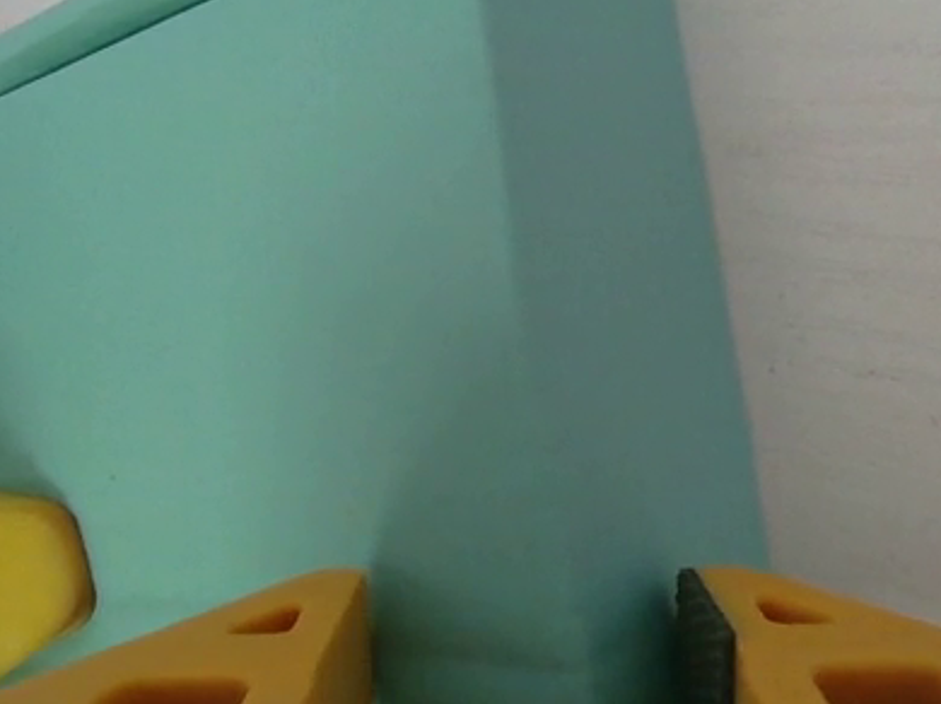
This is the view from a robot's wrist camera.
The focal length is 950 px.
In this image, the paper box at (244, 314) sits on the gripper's left.
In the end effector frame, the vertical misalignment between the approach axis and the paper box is 2.8 centimeters up.
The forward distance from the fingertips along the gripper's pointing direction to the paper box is 1.2 centimeters.
